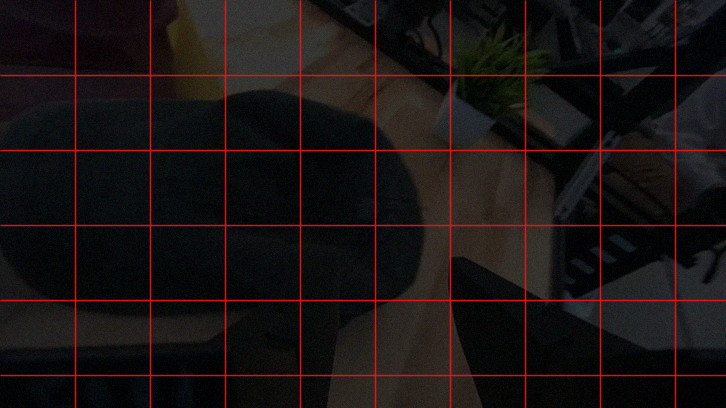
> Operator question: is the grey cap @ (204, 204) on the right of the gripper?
no
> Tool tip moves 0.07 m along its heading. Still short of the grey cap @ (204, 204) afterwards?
yes
